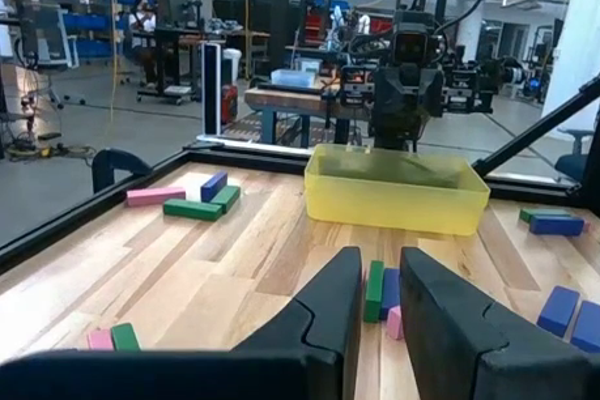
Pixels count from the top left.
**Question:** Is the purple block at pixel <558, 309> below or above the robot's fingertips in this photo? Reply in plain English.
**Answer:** In the photo, the purple block at pixel <558, 309> is below the robot's fingertips.

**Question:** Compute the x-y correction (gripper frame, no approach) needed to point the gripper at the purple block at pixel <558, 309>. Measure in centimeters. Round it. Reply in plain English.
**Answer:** The in-plane displacement from the gripper axis to the purple block at pixel <558, 309> amounts to 20 cm right and 19 cm down.

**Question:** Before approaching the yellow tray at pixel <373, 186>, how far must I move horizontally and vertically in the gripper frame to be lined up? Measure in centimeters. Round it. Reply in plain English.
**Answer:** In the tool frame, pointing the fingers straight at the yellow tray at pixel <373, 186> calls for a shift of 2 cm right and 12 cm down.

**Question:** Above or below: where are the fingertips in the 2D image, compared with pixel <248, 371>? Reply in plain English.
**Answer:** The fingertips appear above pixel <248, 371> in the 2D image.

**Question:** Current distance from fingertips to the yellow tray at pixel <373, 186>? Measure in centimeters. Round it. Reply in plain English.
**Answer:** The Euclidean distance from the gripper fingertips to the yellow tray at pixel <373, 186> is 45 cm.

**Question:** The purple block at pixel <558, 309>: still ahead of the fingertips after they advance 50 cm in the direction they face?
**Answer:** No

